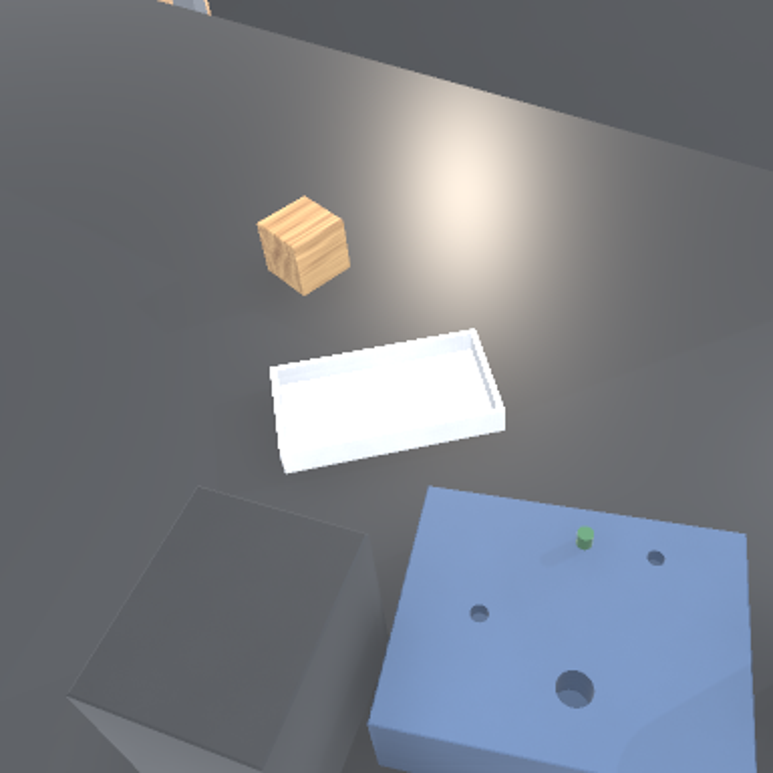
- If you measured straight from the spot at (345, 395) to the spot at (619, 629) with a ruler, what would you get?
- Approximately 19.3cm
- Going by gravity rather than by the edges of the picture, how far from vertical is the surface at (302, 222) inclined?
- Approximately 90°
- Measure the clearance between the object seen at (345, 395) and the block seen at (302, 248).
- Approximately 6.8cm
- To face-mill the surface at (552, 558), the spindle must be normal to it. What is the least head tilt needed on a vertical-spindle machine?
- Approximately 0°
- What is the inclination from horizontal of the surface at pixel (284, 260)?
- Approximately 90°
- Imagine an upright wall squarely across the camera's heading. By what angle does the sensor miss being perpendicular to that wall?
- Approximately 42°
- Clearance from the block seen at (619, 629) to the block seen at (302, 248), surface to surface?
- Approximately 18.5cm
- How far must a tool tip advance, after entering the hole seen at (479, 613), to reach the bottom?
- Approximately 0.7cm
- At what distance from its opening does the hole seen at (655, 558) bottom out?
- Approximately 0.7cm
